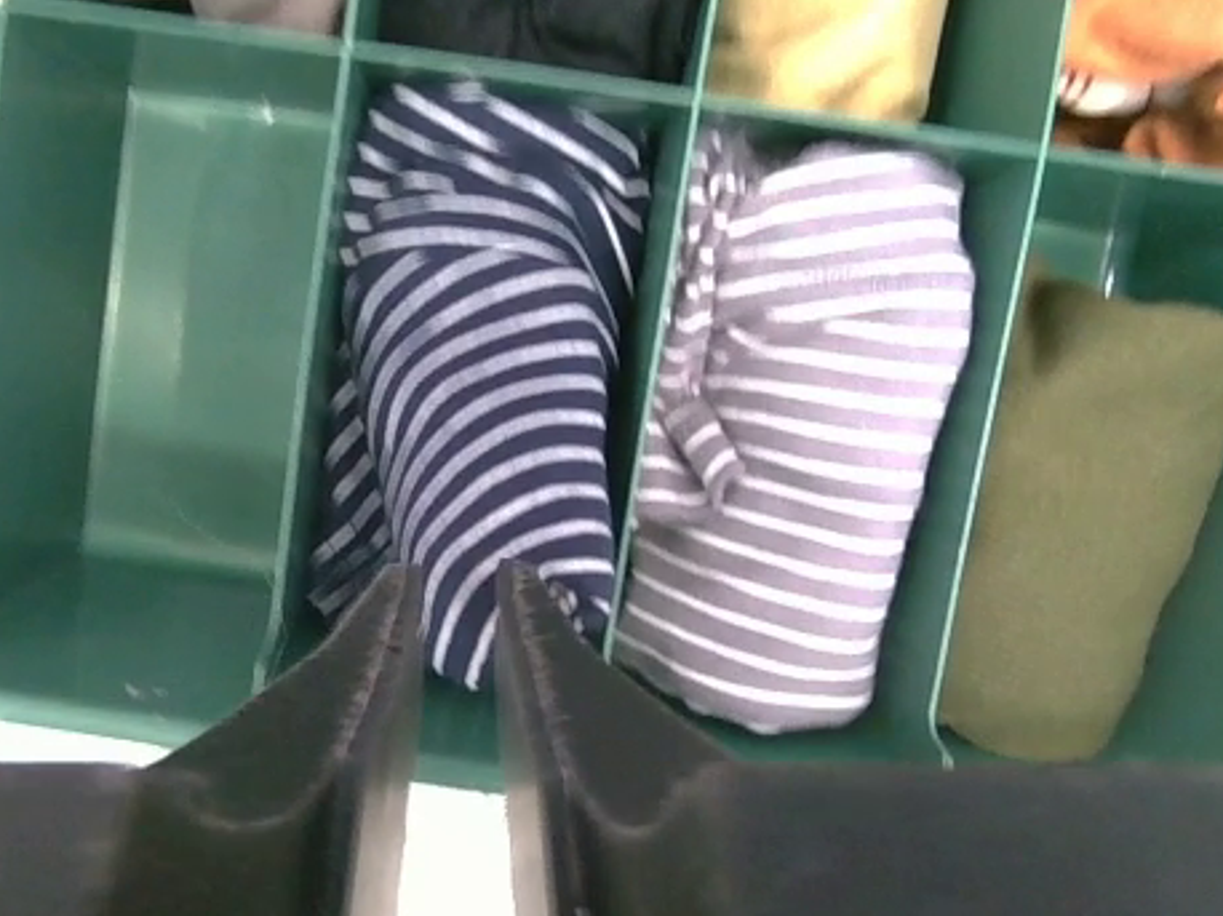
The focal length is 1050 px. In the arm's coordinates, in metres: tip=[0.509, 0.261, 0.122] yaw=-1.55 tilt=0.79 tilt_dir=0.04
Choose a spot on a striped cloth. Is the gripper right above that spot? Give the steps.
Striped cloth: pixel (495, 214)
Where the gripper would land: (463, 554)
Offset right in the picture ≈ 0.004 m
Offset up in the picture ≈ 0.058 m
Picture right, in the arm's axes = (cos(yaw), sin(yaw)) = (cos(-1.55), sin(-1.55)) = (0.021, -1.000)
Picture up, in the arm's axes = (-sin(yaw), cos(yaw)) = (1.000, 0.021)
Move = offset right * picture right + offset up * picture up = 0.004 * (0.021, -1.000) + 0.058 * (1.000, 0.021) = (0.058, -0.003) m
Target = tip + move = (0.509, 0.261) + (0.058, -0.003) = (0.567, 0.258) m
Length of the move = sqrt(0.058^2 + (-0.003)^2) = 0.058 m
Lined up (within 0.02 m)? 0.058 >= 0.02, so no
